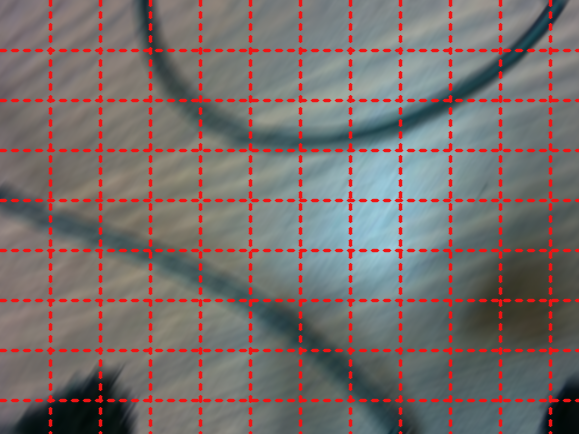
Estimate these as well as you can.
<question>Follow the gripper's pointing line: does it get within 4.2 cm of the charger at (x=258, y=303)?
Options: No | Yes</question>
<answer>Yes</answer>
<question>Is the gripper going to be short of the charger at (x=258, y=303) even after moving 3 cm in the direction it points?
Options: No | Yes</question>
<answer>Yes</answer>
